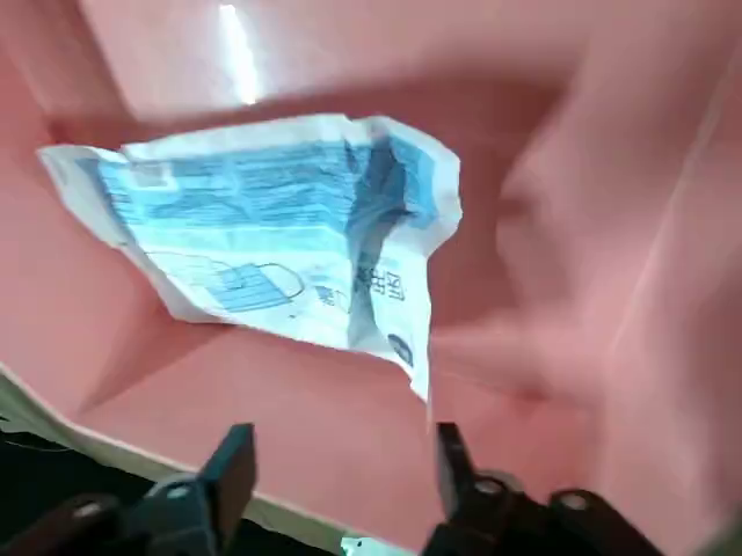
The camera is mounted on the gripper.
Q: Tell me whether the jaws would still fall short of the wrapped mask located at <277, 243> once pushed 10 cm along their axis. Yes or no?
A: no
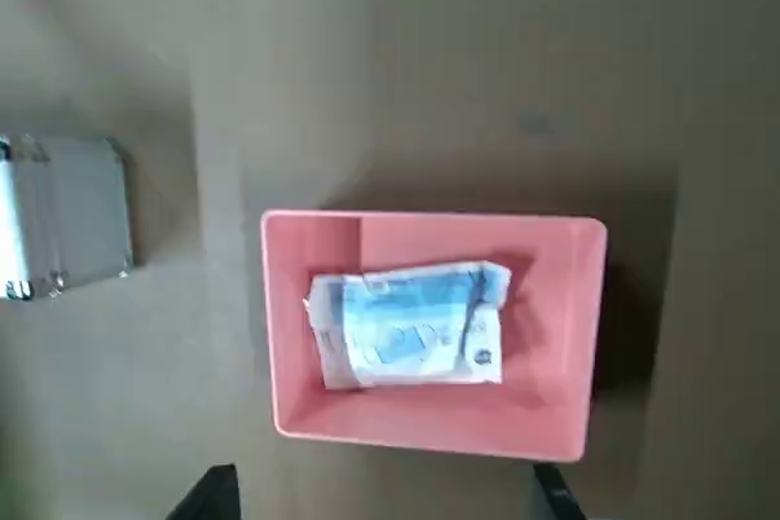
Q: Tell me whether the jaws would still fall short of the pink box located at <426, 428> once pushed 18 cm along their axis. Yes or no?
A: yes
